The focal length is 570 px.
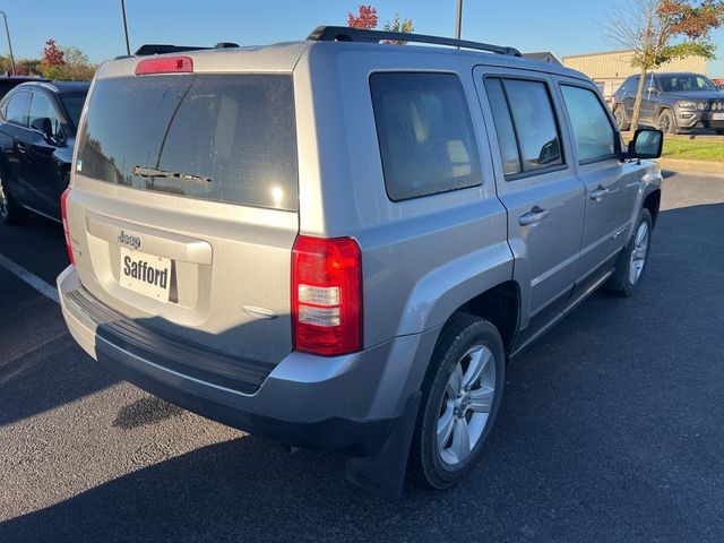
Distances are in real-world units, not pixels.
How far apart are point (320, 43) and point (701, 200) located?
902cm

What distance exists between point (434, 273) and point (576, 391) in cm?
173

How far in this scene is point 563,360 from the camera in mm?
3816

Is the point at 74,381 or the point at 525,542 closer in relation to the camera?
the point at 525,542

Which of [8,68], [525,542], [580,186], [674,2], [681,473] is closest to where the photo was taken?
[525,542]

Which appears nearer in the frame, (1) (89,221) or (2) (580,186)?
(1) (89,221)

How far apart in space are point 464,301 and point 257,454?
4.25 ft

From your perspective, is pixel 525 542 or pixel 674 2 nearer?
pixel 525 542

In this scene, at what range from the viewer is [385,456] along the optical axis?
2.14m

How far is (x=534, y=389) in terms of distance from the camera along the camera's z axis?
3.42m

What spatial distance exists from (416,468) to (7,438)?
211 cm

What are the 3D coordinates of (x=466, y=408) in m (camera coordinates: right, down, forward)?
(0.49, 0.64, 2.67)

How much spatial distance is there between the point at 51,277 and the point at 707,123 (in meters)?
16.3

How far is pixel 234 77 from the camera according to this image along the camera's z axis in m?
2.07

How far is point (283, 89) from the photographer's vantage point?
1942 mm

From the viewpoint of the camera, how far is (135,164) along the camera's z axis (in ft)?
8.00

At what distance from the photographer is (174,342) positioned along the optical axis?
2.27m

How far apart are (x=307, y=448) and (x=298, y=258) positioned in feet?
2.24

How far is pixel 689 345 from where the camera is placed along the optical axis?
13.3 ft

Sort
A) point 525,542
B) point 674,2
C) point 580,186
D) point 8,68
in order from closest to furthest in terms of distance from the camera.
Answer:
point 525,542 → point 580,186 → point 674,2 → point 8,68

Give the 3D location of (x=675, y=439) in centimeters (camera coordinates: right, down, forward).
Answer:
(162, 87, 294)

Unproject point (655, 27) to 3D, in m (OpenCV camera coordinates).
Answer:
(7.32, -6.08, 14.23)

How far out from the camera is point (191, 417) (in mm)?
3094
